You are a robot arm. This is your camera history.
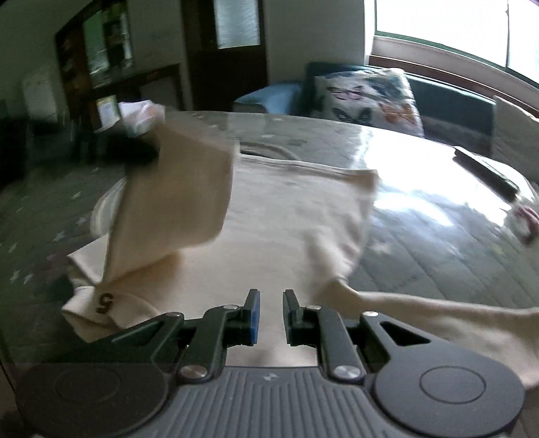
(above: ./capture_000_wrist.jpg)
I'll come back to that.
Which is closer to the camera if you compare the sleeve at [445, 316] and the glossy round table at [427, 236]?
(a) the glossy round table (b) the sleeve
b
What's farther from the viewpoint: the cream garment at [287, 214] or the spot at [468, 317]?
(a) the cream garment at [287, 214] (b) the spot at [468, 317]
a
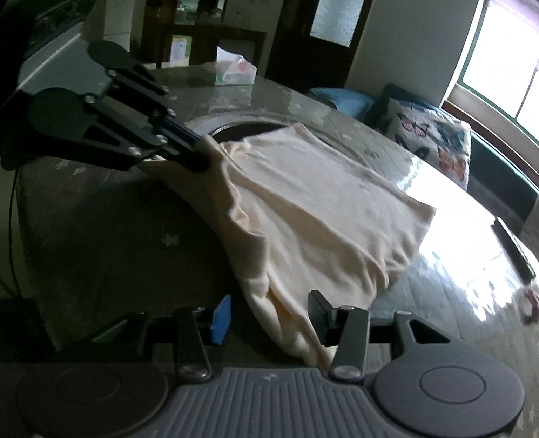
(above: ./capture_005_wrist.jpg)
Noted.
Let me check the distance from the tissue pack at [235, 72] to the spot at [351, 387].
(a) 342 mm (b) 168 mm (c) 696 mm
c
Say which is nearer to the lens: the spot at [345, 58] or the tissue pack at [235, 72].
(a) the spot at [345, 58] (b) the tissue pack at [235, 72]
b
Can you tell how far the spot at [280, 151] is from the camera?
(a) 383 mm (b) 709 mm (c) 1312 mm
a
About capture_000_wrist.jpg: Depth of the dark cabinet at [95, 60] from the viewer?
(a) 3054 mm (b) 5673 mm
a
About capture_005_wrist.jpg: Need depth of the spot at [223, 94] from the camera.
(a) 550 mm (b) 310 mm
a
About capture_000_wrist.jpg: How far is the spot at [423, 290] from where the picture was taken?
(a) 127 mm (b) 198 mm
b
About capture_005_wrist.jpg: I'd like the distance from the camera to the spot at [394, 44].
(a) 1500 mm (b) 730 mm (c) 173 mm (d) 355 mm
a
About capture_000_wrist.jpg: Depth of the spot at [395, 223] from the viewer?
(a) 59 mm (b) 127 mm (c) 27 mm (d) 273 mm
d
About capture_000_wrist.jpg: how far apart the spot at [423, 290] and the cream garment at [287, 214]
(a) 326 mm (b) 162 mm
b
